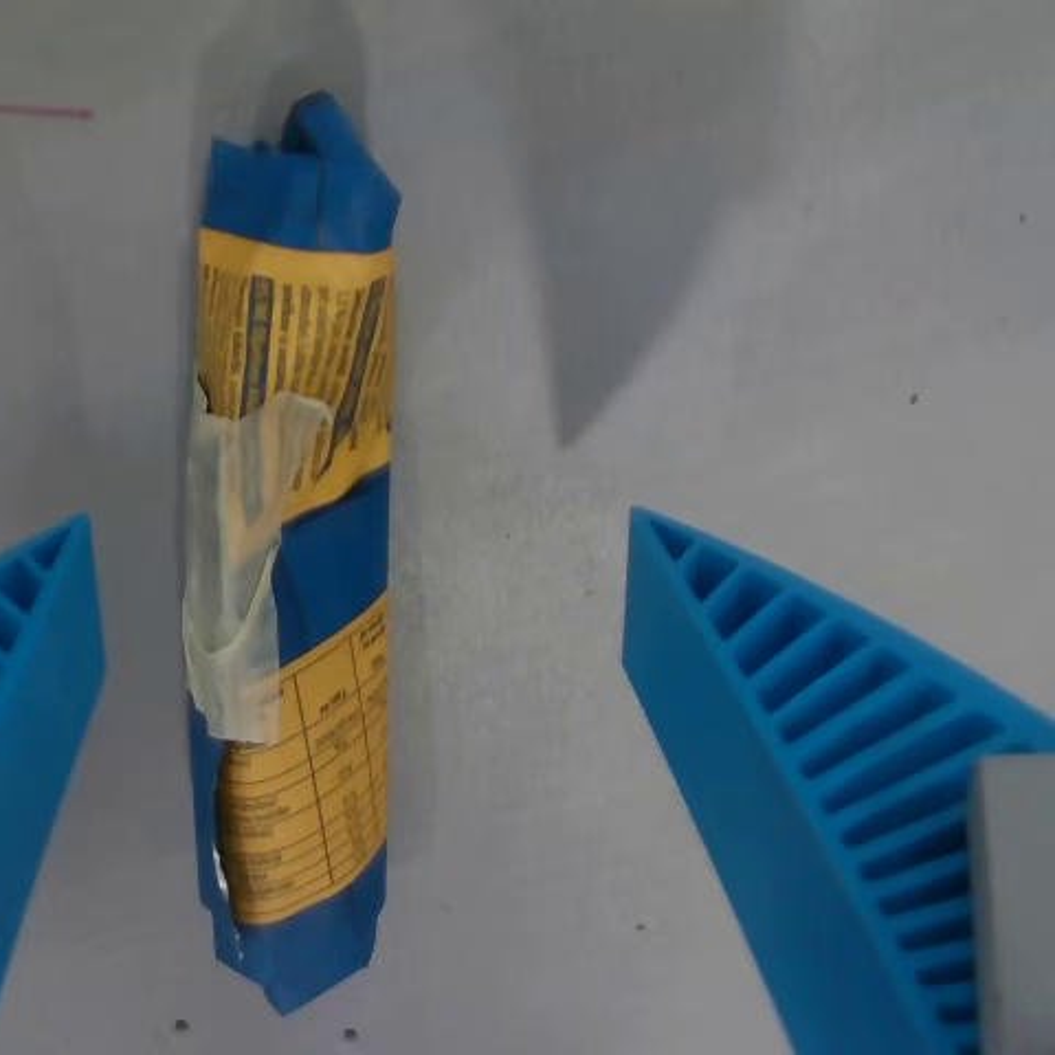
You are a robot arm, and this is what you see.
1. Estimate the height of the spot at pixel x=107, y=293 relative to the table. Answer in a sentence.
The spot at pixel x=107, y=293 is 0.0 cm above the table.
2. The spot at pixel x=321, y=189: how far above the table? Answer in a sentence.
The spot at pixel x=321, y=189 is 3.5 cm above the table.
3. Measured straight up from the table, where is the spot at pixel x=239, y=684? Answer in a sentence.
Measured up from the table, the spot at pixel x=239, y=684 is at 3.7 cm.
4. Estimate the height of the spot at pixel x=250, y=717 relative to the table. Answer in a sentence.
Relative to the table, the height of the spot at pixel x=250, y=717 is 3.6 cm.
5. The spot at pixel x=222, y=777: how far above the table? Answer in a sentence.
The spot at pixel x=222, y=777 is 3.4 cm above the table.
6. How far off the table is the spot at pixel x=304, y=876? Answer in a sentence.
Relative to the table, the height of the spot at pixel x=304, y=876 is 3.3 cm.
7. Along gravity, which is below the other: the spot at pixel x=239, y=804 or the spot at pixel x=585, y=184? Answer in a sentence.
The one that's lower is the spot at pixel x=585, y=184.
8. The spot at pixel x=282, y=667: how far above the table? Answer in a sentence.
Measured up from the table, the spot at pixel x=282, y=667 is at 3.3 cm.
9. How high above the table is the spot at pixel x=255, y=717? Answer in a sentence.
Measured up from the table, the spot at pixel x=255, y=717 is at 3.6 cm.
